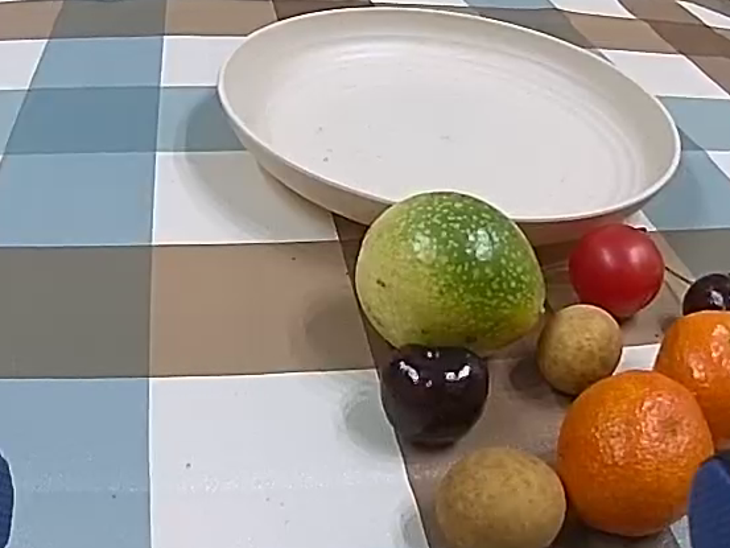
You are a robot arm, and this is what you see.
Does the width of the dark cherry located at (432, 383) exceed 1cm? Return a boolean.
True
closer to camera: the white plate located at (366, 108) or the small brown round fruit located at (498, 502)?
The small brown round fruit.
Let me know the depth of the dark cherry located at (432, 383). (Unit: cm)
20.0cm.
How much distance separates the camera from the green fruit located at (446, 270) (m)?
0.212m.
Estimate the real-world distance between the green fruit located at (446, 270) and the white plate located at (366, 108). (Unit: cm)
16.7cm.
